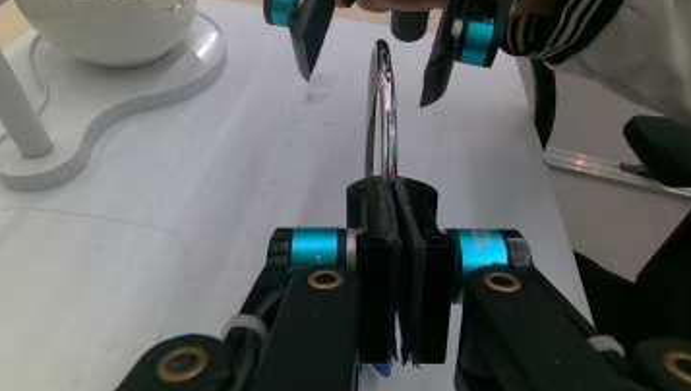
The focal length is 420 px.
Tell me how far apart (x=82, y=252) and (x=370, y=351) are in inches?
9.91

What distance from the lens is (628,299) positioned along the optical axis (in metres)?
0.443

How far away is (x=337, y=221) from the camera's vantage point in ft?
0.995

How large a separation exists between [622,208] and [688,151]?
1172mm

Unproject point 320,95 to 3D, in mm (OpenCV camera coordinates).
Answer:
(-24, -94, 395)

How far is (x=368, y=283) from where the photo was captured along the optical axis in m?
0.080

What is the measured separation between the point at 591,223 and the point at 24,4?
1475 mm

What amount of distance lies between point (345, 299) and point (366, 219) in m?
0.029

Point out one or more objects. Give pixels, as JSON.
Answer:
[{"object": "ring", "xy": [388, 119]}]

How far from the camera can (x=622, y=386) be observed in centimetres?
4.9

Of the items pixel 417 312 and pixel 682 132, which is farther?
pixel 682 132

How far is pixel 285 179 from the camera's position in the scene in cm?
32.3

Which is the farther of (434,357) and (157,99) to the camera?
(157,99)

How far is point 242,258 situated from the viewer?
0.903ft

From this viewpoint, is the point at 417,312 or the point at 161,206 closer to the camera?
the point at 417,312

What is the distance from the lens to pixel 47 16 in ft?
1.003

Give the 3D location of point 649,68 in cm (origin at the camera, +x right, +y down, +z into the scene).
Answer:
(22.0, -9.2, 30.0)

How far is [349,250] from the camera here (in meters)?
0.082
